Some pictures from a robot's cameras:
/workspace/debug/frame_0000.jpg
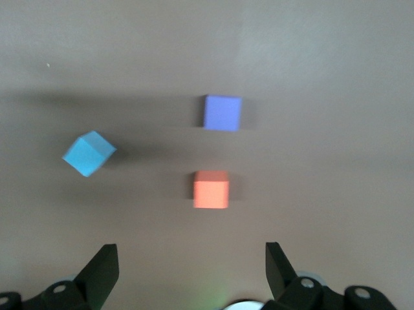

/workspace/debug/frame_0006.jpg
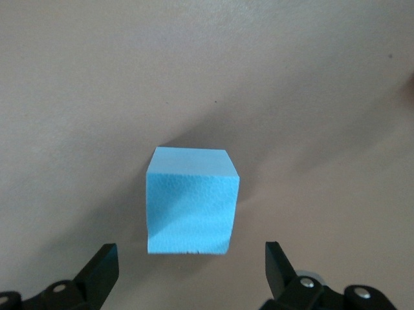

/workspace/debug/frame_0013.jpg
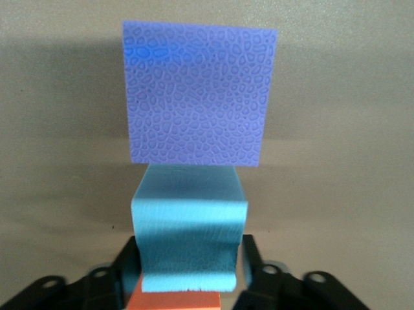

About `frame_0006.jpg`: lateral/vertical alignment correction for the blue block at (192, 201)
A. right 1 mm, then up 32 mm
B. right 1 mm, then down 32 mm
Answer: A
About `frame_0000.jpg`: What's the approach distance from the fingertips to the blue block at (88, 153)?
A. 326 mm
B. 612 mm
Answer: A
